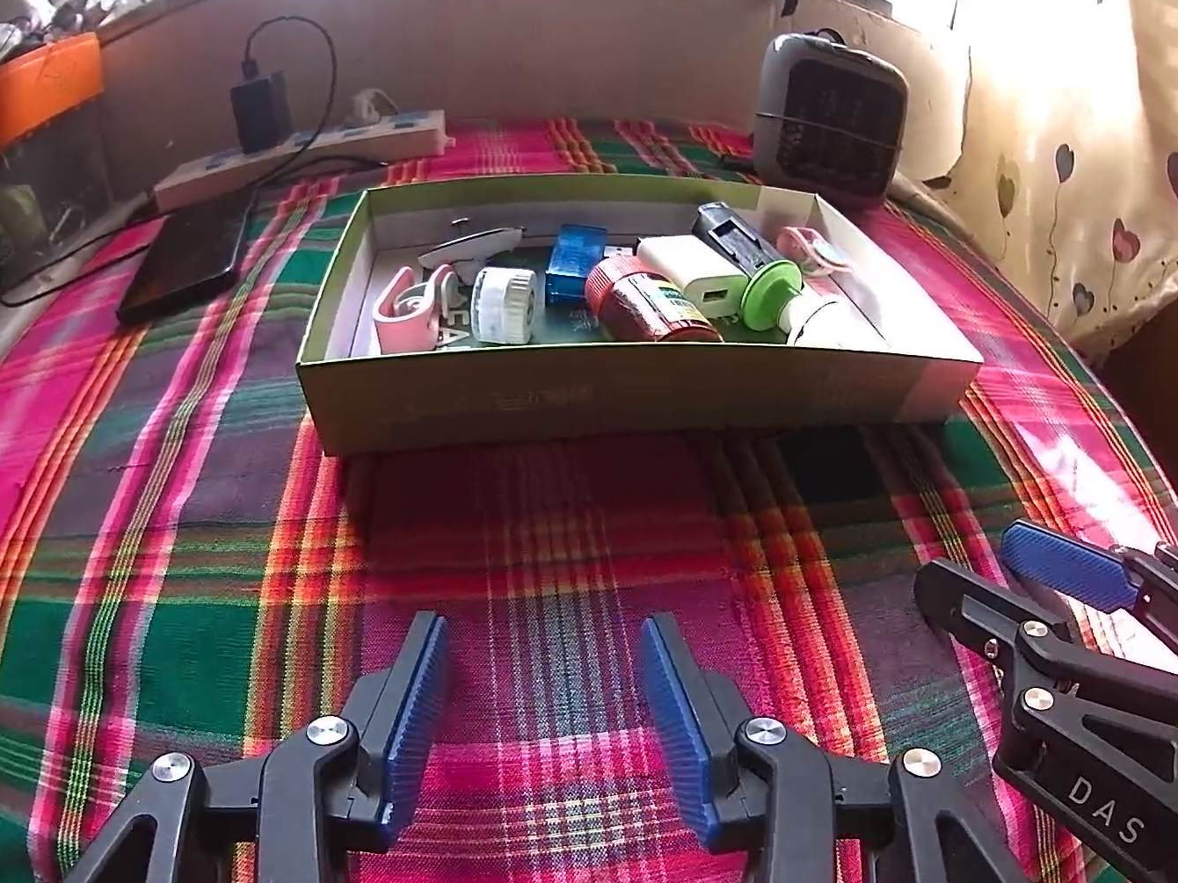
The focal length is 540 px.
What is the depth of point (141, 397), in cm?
18.6
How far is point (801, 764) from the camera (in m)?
0.065
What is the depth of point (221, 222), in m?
0.274
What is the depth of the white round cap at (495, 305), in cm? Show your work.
Actual size ≈ 2.1 cm
Endpoints: (472, 304), (534, 307)
Apparent size = √((534 - 472)² + (307 - 304)²) = 62 px
Depth = focal length · actual size / apparent size = 540 · 2.1 / 62 = 18.3 cm
